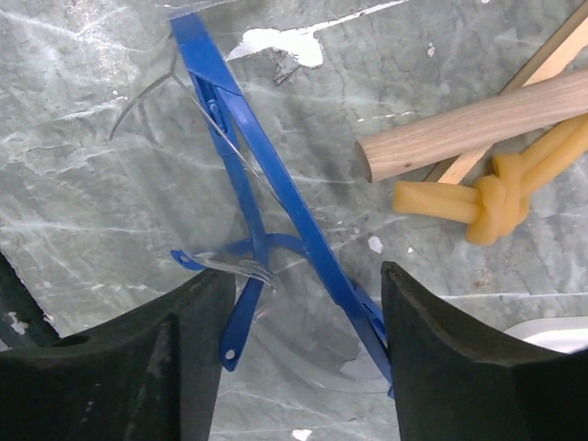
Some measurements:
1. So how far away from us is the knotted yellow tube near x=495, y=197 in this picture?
~5.1 inches
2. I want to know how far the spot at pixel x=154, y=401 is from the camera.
~3.1 inches
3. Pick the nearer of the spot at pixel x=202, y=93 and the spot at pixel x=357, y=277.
The spot at pixel x=202, y=93
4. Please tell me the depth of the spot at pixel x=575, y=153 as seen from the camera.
~5.5 inches
